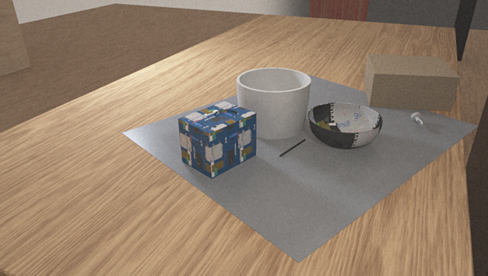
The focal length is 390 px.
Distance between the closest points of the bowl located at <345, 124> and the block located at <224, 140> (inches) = 4.0 inches
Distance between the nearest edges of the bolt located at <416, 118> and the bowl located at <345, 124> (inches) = 3.8 inches
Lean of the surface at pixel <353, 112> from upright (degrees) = 16°
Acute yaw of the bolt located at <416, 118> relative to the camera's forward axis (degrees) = 7°
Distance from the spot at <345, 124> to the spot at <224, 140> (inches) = 10.7 inches
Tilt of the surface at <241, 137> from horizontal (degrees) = 90°
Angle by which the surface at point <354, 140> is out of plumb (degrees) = 14°
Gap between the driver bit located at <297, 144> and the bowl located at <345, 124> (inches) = 0.7 inches
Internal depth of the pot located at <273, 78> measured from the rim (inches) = 3.5 inches
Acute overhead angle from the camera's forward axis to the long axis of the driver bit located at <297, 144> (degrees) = 41°
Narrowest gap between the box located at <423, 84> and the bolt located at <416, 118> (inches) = 2.3 inches
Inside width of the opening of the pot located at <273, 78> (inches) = 5.0 inches
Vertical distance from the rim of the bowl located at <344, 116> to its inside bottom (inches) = 1.6 inches
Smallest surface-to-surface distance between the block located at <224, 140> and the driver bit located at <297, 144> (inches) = 1.5 inches
